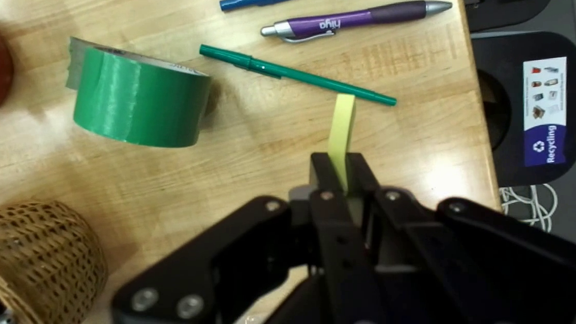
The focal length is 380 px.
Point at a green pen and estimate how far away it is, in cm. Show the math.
Location: (239, 60)
Edge pixels: (199, 49), (395, 104)
Apparent size = √((395 − 199)² + (104 − 49)²) = 204 px
Physical size ≈ 15.4 cm
Distance = focal length × physical size / apparent size = 380 × 15.4 / 204 = 28.7 cm
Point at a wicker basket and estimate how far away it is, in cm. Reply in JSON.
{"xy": [26, 245], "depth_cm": 24.6}
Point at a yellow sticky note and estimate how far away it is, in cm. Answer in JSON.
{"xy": [345, 106], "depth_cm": 17.2}
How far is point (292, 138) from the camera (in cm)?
30.2
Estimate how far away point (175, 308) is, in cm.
8.1
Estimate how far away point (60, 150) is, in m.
0.315
